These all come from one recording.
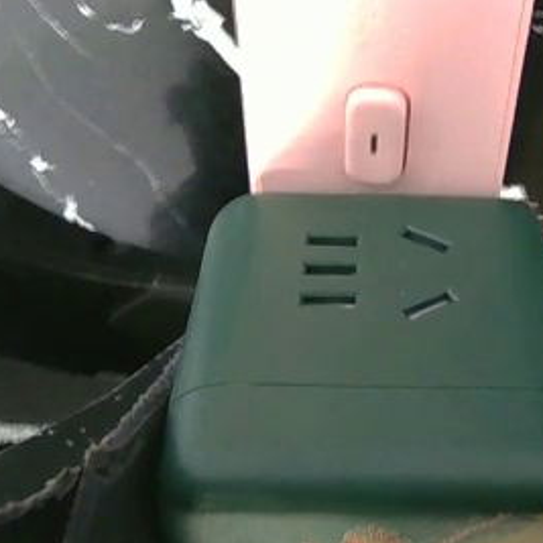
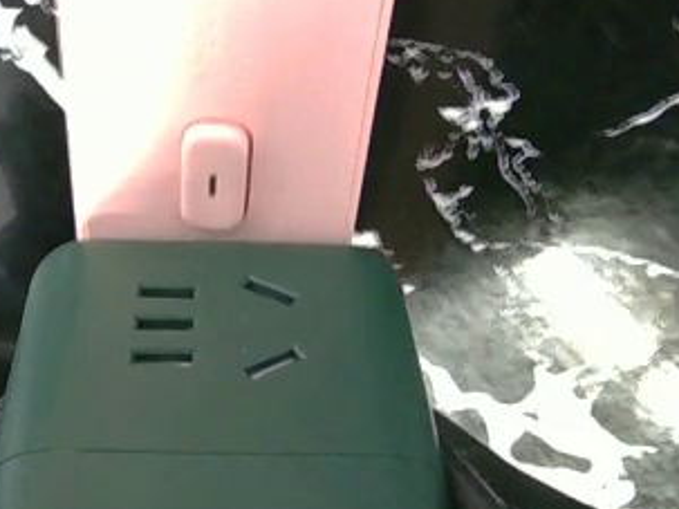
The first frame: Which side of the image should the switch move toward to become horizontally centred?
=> left
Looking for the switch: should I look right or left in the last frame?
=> left
